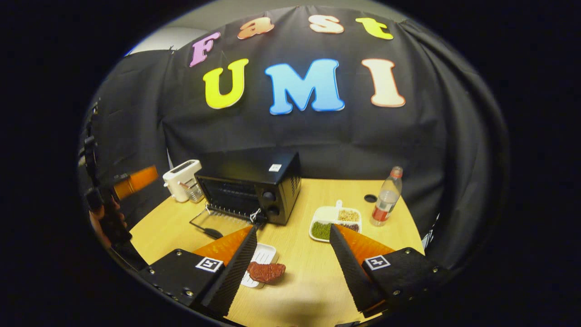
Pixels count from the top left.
<question>the depth at the small white tray at [264, 253] in centimeters?</question>
<answer>31.9</answer>
<question>farther from camera: the point at [402, 205] or the white toaster at [181, 179]?</question>
<answer>white toaster at [181, 179]</answer>
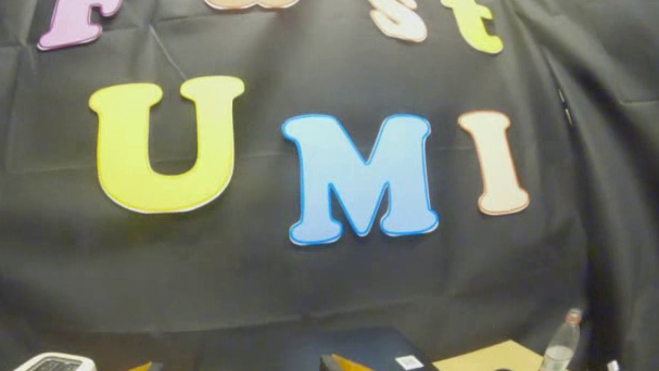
<question>the depth at the point at [199, 219] in centimeters?</question>
<answer>67.1</answer>
<question>farther from camera: the point at [396, 306] or the point at [140, 177]?</question>
<answer>point at [396, 306]</answer>
